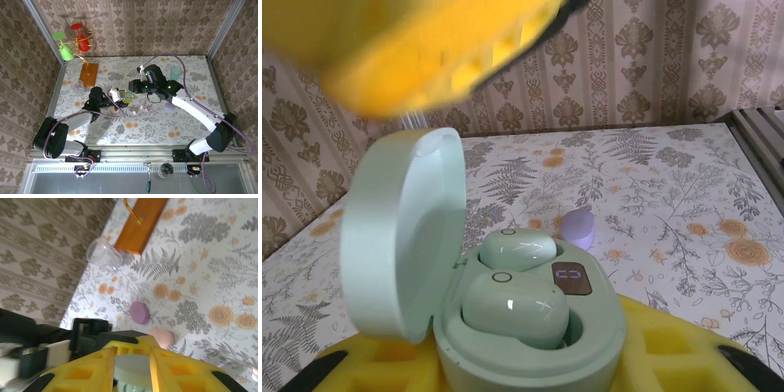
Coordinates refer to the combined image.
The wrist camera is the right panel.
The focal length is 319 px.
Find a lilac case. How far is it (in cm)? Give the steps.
Location: (577, 227)
Edges: (561, 223), (594, 231)
Span in the image = √((594 - 561)² + (231 - 223)²) = 34 px
True span ≈ 4.2 cm
Distance from the camera = focal length · true span / span in the image = 319 · 4.2 / 34 = 39.4 cm
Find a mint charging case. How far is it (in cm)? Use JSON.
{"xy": [527, 371], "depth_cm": 4.9}
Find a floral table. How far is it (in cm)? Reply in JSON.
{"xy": [670, 188], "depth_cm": 45.4}
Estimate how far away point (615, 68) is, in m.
0.641
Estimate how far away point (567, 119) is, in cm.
72.9
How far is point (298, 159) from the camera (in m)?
0.552
